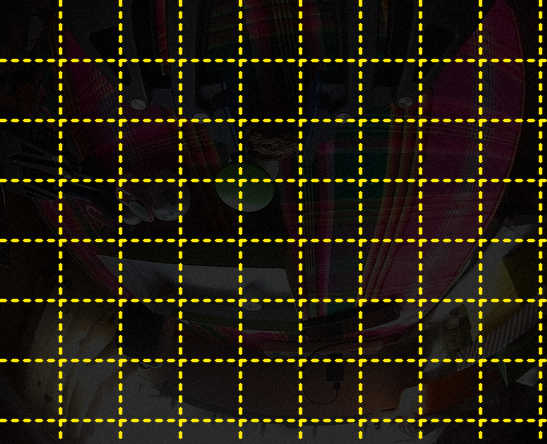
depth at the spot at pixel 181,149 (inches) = 5
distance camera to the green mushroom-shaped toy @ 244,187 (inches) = 4
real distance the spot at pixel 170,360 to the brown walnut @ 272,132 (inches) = 28
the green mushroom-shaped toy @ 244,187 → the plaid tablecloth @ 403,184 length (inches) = 4
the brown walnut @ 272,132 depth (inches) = 4
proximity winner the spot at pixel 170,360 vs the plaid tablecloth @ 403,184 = plaid tablecloth @ 403,184
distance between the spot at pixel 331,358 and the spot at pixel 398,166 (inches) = 16
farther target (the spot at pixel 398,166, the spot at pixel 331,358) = spot at pixel 331,358
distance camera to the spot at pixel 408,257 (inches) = 7
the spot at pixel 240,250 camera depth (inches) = 6
